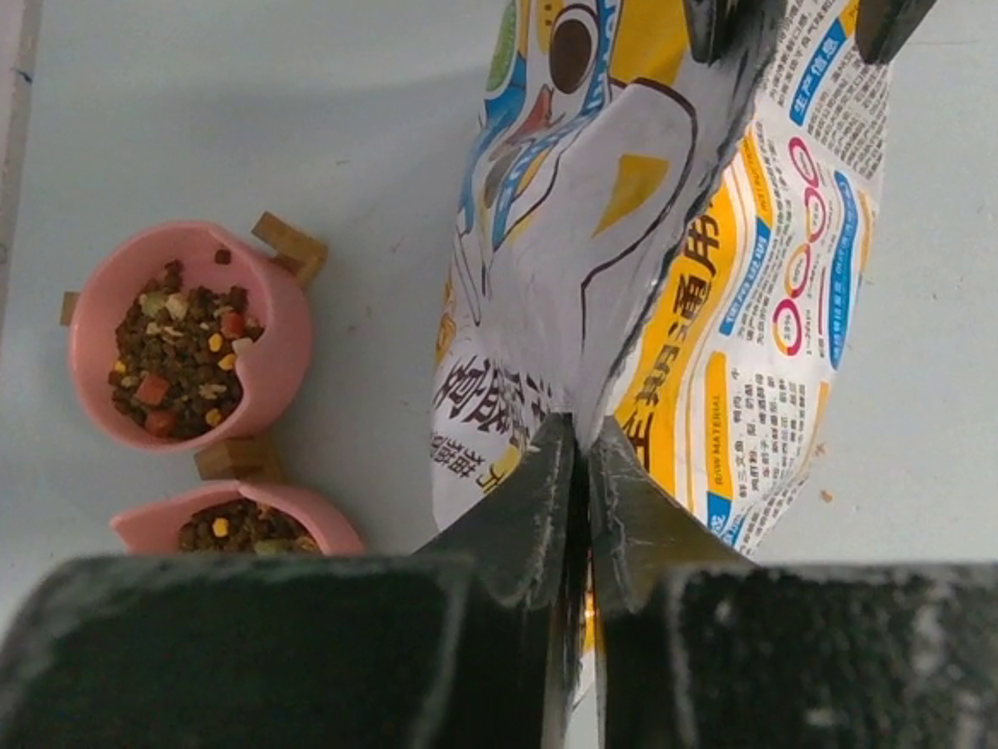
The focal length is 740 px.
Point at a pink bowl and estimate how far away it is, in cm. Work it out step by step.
Position in the image: (270, 365)
Opposite edges: (71, 363), (306, 304)
Size in pixels = sqrt((306 - 71)^2 + (363 - 304)^2) = 242 px
Actual size: about 13.5 cm
Distance from the camera = focal length * actual size / size in pixels = 740 * 13.5 / 242 = 41.3 cm
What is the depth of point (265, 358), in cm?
38.3
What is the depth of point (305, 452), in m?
0.433
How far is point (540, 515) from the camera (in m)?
0.092
